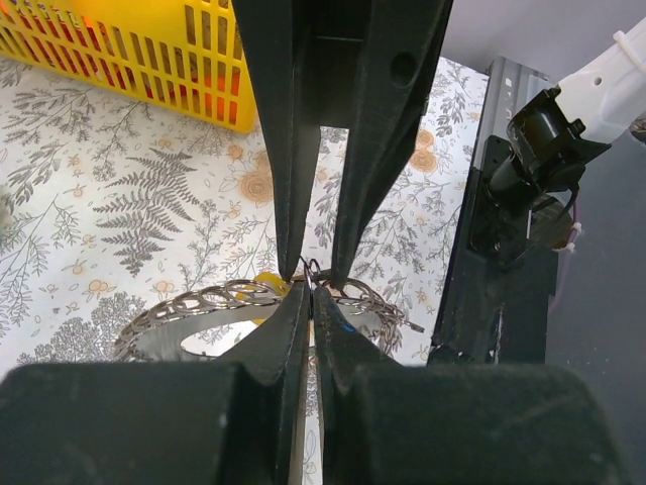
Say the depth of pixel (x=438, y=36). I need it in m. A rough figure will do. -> 0.13 m
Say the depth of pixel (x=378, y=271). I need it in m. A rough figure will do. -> 0.43 m
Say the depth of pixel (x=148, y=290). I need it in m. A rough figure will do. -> 0.38 m
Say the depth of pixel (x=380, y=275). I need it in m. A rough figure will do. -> 0.43 m
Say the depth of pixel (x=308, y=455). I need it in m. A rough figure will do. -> 0.10 m
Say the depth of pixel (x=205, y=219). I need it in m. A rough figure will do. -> 0.42 m
